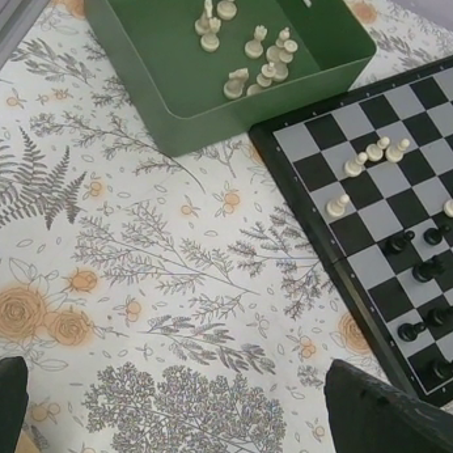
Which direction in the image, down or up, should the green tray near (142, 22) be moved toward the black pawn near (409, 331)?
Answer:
down
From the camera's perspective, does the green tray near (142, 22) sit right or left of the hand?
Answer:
left
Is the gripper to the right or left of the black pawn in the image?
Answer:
left
